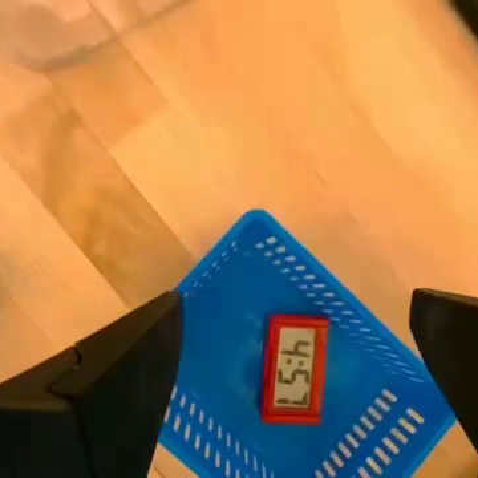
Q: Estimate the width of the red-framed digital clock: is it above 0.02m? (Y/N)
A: Y
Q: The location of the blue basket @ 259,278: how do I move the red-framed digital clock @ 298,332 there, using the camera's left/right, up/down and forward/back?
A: 0.023m to the left, 0.031m up, 0.010m forward
